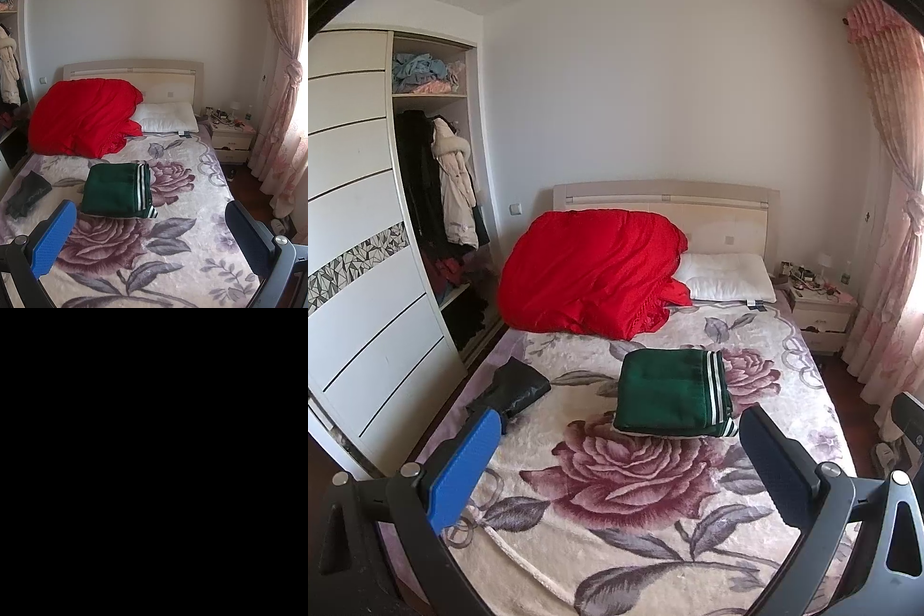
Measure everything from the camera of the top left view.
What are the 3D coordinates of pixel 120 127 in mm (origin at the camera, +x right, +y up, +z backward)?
(-186, 149, -976)

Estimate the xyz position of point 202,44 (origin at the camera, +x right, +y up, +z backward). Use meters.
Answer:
(0.346, 0.769, -1.037)

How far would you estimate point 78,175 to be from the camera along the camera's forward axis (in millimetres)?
762

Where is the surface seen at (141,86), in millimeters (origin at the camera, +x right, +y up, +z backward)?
(-86, 473, -1186)

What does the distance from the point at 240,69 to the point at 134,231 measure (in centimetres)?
128.0

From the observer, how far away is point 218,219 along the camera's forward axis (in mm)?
587

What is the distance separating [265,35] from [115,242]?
158.5 cm

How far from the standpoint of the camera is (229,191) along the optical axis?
715mm

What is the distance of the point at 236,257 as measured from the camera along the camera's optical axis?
44.8 centimetres

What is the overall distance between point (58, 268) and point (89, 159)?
0.565 m

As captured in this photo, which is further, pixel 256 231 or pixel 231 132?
pixel 231 132

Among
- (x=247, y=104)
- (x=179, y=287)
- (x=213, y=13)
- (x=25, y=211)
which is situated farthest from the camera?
(x=247, y=104)

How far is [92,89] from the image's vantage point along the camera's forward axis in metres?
0.963

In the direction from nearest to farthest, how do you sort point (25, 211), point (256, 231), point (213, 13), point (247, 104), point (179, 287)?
point (256, 231) < point (179, 287) < point (25, 211) < point (213, 13) < point (247, 104)

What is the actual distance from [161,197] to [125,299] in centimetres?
41.0

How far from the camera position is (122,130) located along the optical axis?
979 mm

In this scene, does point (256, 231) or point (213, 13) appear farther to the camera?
point (213, 13)

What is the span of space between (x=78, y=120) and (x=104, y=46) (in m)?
0.627

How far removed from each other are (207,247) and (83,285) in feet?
1.293

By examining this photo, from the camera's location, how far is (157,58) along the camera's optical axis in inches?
44.11

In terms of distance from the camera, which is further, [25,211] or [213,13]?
[213,13]

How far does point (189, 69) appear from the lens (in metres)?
1.129

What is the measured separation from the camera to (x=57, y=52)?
107.2 centimetres
